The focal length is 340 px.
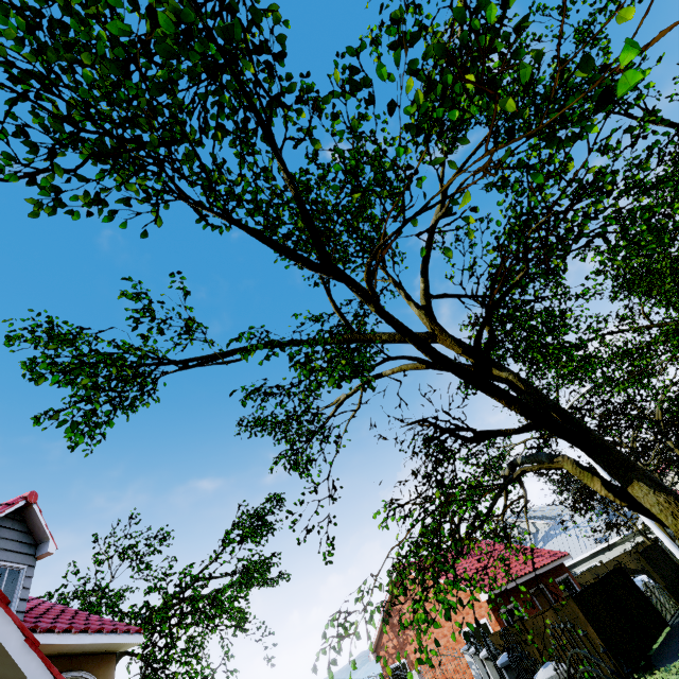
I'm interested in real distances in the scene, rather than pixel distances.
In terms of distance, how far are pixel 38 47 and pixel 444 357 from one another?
240 inches

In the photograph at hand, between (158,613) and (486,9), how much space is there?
67.8 ft

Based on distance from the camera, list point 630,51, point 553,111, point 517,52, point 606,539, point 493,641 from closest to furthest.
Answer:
point 630,51 → point 517,52 → point 553,111 → point 493,641 → point 606,539

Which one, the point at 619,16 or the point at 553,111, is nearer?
the point at 619,16

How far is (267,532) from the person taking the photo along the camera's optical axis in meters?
28.9

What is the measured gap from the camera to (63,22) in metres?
3.12

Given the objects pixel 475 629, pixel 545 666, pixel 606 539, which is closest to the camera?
pixel 545 666

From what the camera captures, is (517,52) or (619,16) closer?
(619,16)

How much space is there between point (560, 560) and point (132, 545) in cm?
2977

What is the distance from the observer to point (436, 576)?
234 inches

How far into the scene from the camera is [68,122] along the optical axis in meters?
3.33

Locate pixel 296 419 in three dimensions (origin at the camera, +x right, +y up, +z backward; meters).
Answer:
(-1.63, -3.04, -12.89)

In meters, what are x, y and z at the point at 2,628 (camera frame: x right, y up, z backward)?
(-2.20, -1.89, -2.22)

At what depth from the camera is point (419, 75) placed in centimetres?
298

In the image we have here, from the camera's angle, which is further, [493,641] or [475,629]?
[475,629]

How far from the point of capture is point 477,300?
9625 mm

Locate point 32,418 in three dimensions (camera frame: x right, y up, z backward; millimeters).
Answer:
(-8057, -2073, -8906)

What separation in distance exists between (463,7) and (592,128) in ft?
5.42

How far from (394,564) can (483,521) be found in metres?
1.91

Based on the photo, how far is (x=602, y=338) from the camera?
19234 millimetres

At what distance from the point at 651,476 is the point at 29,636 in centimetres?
740

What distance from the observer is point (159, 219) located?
4004 mm

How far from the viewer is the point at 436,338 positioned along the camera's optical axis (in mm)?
8062
